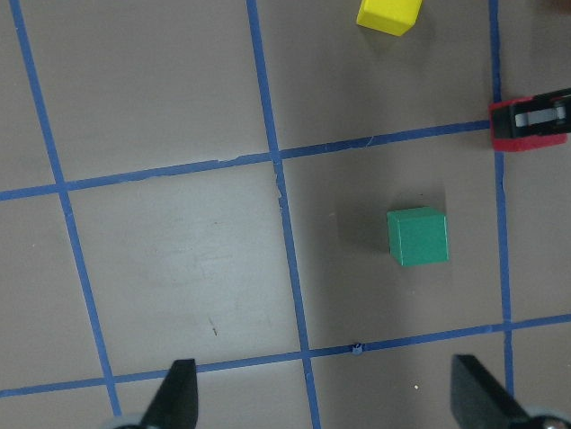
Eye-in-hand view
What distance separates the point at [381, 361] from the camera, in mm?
503 mm

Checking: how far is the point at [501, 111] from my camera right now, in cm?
39.5 cm

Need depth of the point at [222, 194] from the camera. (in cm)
46.5 cm

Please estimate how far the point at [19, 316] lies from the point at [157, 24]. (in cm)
37.3 cm

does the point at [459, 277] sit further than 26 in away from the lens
no

